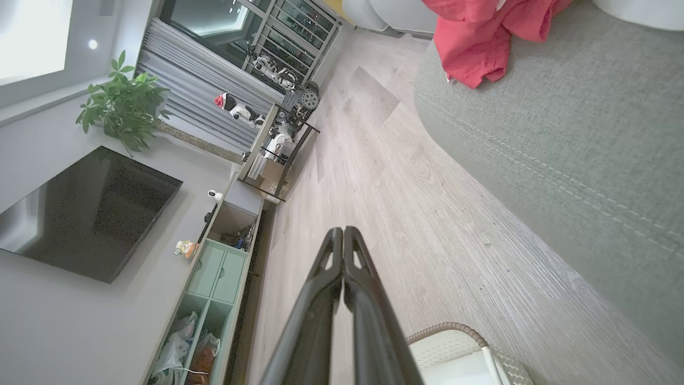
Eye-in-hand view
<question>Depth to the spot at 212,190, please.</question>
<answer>267.5 centimeters</answer>
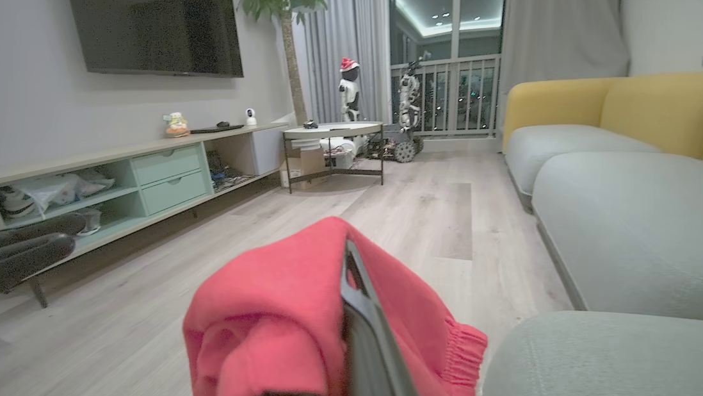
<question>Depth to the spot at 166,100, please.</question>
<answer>196.0 centimeters</answer>
